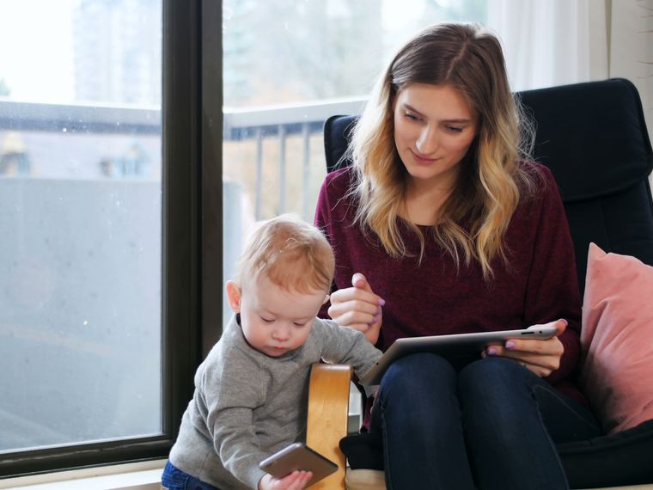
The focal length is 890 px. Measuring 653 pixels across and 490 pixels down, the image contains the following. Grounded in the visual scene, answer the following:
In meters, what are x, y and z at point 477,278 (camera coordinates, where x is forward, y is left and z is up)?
(1.68, -0.28, -0.06)

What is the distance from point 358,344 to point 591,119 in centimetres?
76

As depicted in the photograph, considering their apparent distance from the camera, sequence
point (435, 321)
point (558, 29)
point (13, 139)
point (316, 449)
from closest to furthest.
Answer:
1. point (316, 449)
2. point (435, 321)
3. point (13, 139)
4. point (558, 29)

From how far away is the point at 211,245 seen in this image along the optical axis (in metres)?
2.19

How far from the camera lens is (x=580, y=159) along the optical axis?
6.26 feet

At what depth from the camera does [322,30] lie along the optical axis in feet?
8.23

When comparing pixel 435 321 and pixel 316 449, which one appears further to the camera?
pixel 435 321

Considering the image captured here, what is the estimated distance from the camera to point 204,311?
2195 mm

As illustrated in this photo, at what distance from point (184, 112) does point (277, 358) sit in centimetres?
95

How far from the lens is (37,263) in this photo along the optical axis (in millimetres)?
2045

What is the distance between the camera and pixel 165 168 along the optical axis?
2.17m

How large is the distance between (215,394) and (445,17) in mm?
1639

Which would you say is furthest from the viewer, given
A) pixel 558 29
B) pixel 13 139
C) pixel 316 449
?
pixel 558 29

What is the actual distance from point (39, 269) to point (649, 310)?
1.32m

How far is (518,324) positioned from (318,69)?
1.11 meters

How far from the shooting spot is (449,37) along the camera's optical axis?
166 centimetres

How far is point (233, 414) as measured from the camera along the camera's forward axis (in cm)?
134

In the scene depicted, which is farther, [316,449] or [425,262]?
[425,262]

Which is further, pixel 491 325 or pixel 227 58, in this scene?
pixel 227 58

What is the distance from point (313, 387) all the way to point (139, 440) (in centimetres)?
100

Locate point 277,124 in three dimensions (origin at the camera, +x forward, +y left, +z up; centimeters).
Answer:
(246, 13, 33)

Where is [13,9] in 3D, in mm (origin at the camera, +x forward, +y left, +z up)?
(1995, 706, 532)

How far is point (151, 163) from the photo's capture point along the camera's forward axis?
2187 millimetres
